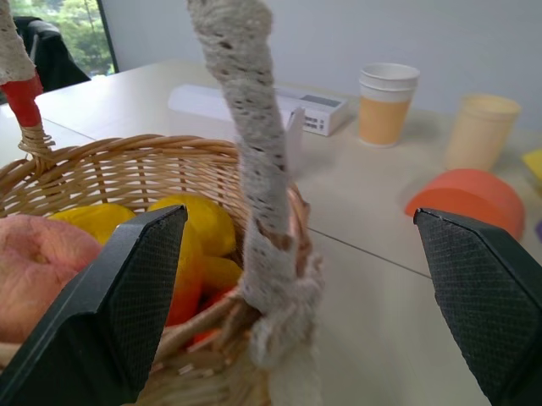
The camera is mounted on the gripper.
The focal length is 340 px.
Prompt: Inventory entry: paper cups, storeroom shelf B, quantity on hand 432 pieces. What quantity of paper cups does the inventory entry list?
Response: The entry lists 432 pieces.

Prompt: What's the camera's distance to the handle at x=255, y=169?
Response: about 8.7 cm

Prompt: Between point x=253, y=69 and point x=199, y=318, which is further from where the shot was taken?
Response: point x=199, y=318

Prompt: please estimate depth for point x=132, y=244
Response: about 7.1 cm

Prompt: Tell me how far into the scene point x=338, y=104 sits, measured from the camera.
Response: about 53.8 cm

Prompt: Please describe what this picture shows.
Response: Two dark gripper fingers reach toward a wicker basket of fruit on a pale table, with cups and other items behind it.

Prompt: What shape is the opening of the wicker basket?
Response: The opening of the basket is rounded.

